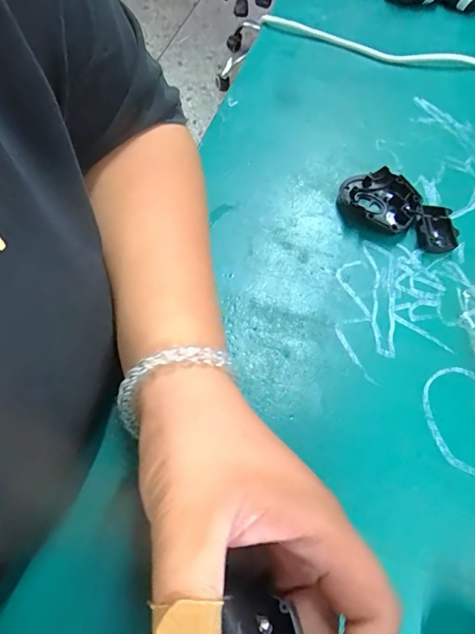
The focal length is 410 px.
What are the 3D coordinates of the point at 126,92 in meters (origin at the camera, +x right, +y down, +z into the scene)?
(-0.062, -0.126, 0.232)

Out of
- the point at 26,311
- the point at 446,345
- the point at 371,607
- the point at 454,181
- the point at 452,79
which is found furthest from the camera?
the point at 452,79

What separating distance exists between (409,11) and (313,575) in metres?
0.610

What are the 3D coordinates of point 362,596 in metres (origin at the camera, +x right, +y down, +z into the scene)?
(0.042, 0.093, 0.134)

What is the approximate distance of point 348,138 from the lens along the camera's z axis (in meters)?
0.374

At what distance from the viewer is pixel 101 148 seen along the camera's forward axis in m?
0.231

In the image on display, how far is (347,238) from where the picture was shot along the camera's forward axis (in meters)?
0.312

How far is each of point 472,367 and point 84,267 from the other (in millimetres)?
239

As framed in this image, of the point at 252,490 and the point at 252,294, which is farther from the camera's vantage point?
the point at 252,294

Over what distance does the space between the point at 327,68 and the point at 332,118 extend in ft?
0.233

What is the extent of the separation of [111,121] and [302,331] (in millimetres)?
169

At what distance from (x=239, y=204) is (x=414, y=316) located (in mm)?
157

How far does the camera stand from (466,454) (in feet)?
0.766

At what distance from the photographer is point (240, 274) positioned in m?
0.293

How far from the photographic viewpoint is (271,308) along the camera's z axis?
27.8cm

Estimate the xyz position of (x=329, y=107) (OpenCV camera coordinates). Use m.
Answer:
(0.090, -0.203, 0.399)

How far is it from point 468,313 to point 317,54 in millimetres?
322

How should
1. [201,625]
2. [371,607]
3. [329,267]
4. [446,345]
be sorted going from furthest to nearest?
[329,267] → [446,345] → [371,607] → [201,625]

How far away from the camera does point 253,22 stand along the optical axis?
1.603 metres

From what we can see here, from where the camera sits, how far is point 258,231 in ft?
1.025

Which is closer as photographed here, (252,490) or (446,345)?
(252,490)

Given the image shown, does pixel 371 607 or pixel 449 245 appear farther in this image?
pixel 449 245

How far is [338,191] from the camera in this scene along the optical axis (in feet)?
1.071
